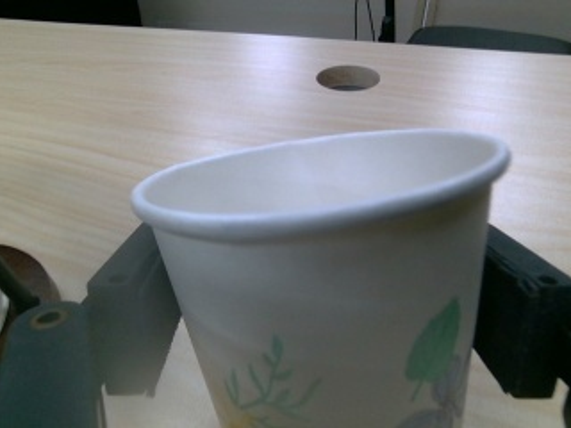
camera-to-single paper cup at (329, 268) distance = 5.3 centimeters
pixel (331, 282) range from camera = 5.4 centimeters
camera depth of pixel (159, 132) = 25.5 centimeters
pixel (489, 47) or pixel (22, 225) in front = pixel (22, 225)
